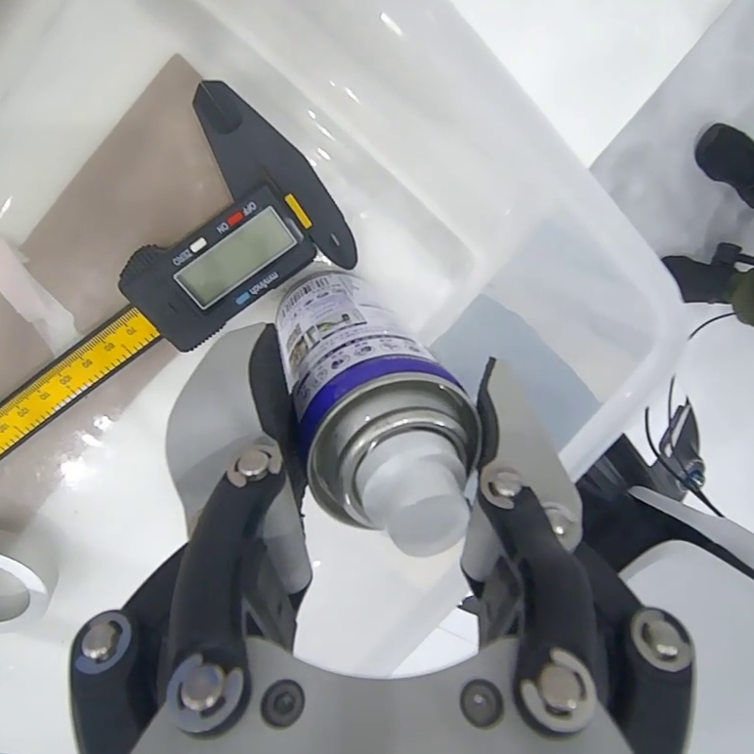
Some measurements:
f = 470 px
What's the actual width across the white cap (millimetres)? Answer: 24
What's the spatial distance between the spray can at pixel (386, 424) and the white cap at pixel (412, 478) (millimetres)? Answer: 14
